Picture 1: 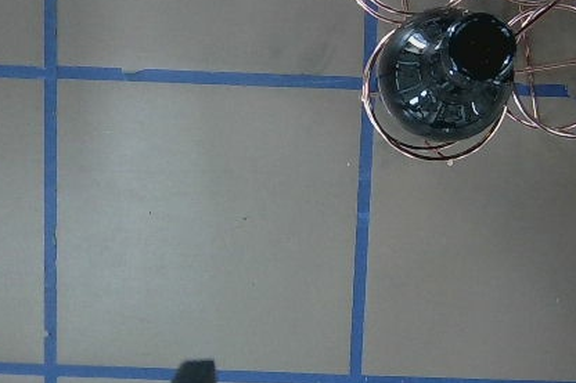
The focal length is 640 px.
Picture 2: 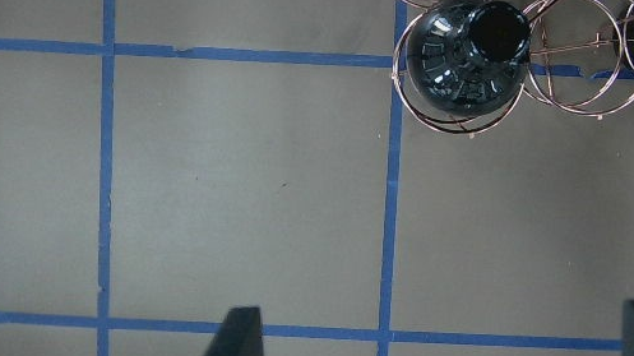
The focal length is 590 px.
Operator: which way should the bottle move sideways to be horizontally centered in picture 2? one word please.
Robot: left
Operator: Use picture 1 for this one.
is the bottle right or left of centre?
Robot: right
